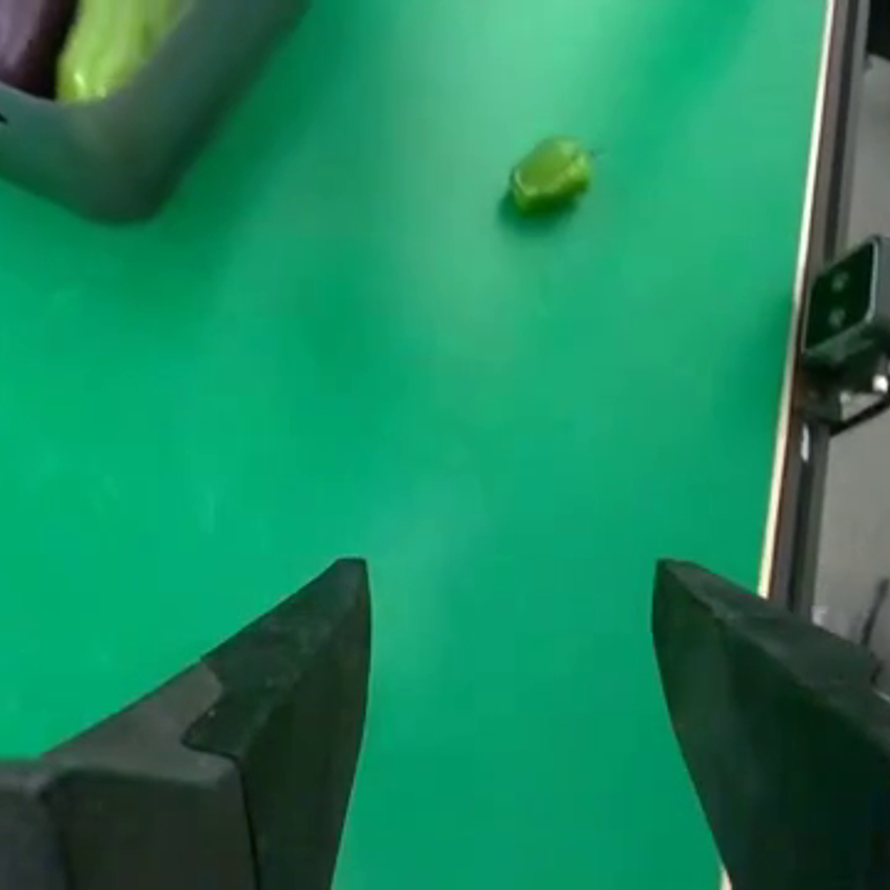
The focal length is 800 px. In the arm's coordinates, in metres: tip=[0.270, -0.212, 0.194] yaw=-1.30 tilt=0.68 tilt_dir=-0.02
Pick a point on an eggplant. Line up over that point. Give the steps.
Eggplant: pixel (3, 35)
Where the gripper would land: (350, 661)
Offset right in the image ~ -0.142 m
Offset up in the image ~ 0.223 m
Image right, in the arm's axes = (cos(yaw), sin(yaw)) = (cos(-1.30), sin(-1.30)) = (0.267, -0.964)
Image up, in the arm's axes = (-sin(yaw), cos(yaw)) = (0.964, 0.267)
Move = offset right * image right + offset up * image up = -0.142 * (0.267, -0.964) + 0.223 * (0.964, 0.267) = (0.177, 0.196) m
New position = tip + move = (0.270, -0.212) + (0.177, 0.196) = (0.447, -0.016) m
Distance to move = sqrt(0.177**2 + 0.196**2) = 0.264 m
Lined up already (within 0.02 m)? 0.264 >= 0.02, so no
